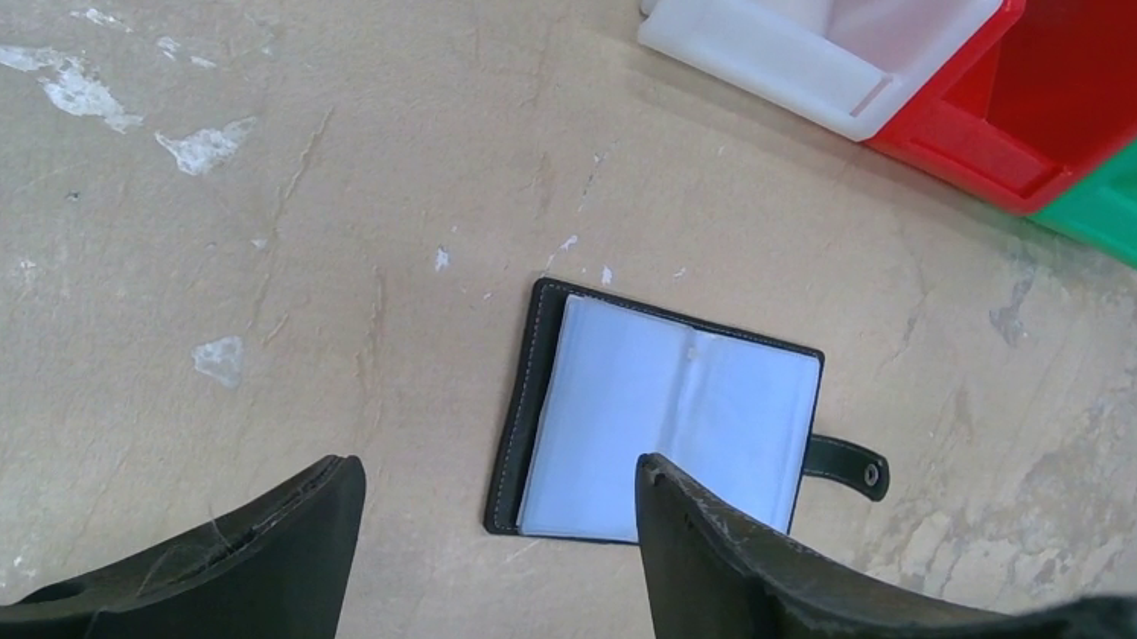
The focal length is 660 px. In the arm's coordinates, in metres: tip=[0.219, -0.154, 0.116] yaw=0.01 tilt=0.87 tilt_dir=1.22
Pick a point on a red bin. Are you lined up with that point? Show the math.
Red bin: at (1046, 95)
Where the gripper would land if lowered vertically: (399, 417)
Offset right in the image ≈ 0.315 m
Offset up in the image ≈ 0.152 m
Image right, in the arm's axes = (cos(yaw), sin(yaw)) = (cos(0.01), sin(0.01)) = (1.000, 0.010)
Image up, in the arm's axes = (-sin(yaw), cos(yaw)) = (-0.010, 1.000)
Move = offset right × image right + offset up × image up = 0.315 × (1.000, 0.010) + 0.152 × (-0.010, 1.000) = (0.313, 0.155) m
Target = tip + move = (0.219, -0.154) + (0.313, 0.155) = (0.532, 0.001) m
Distance to move = √(0.313² + 0.155²) = 0.349 m
Lined up (within 0.02 m)? 0.349 ≥ 0.02, so no
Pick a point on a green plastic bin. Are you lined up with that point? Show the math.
Green plastic bin: at (1110, 212)
Where the gripper would land if lowered vertically: (399, 417)
Offset right in the image ≈ 0.363 m
Offset up in the image ≈ 0.096 m
Image right, in the arm's axes = (cos(yaw), sin(yaw)) = (cos(0.01), sin(0.01)) = (1.000, 0.010)
Image up, in the arm's axes = (-sin(yaw), cos(yaw)) = (-0.010, 1.000)
Move = offset right × image right + offset up × image up = 0.363 × (1.000, 0.010) + 0.096 × (-0.010, 1.000) = (0.362, 0.100) m
Target = tip + move = (0.219, -0.154) + (0.362, 0.100) = (0.581, -0.054) m
Distance to move = √(0.362² + 0.100²) = 0.376 m
Lined up (within 0.02 m)? 0.376 ≥ 0.02, so no
